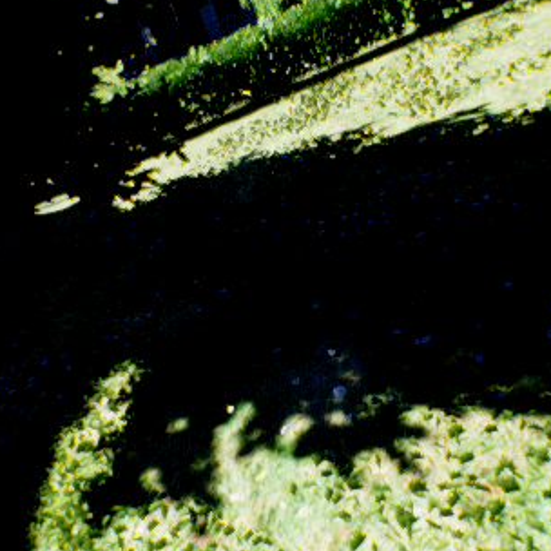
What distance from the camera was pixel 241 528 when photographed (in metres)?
4.00

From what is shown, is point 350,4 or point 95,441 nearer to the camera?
point 95,441

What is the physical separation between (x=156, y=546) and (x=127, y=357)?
2950 mm

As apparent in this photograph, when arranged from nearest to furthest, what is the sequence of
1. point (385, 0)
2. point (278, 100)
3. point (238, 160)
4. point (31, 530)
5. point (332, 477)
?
point (332, 477)
point (31, 530)
point (238, 160)
point (278, 100)
point (385, 0)

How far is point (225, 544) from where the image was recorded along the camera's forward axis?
152 inches

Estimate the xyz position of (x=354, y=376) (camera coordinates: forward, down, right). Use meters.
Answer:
(4.95, 0.85, 0.67)

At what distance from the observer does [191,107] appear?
691 inches

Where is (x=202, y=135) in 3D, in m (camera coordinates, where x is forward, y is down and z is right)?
(16.95, -4.15, -2.15)

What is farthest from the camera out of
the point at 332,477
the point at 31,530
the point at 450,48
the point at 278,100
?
the point at 278,100

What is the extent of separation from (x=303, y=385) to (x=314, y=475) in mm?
1042

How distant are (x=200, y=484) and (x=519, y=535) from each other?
7.65 ft

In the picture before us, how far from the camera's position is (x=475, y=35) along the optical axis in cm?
1478

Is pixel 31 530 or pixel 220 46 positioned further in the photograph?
pixel 220 46

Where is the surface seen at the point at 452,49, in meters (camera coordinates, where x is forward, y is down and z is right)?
(14.17, -5.60, 4.38)

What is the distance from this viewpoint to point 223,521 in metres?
4.13

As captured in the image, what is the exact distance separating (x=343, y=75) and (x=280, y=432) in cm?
1418

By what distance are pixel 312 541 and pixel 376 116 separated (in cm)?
950

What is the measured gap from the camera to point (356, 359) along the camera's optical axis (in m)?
5.13

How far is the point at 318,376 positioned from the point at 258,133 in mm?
10287

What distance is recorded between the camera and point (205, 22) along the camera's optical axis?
1743 inches

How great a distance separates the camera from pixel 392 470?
395 cm

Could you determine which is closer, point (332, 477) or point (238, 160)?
point (332, 477)

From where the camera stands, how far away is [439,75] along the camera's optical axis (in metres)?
12.4
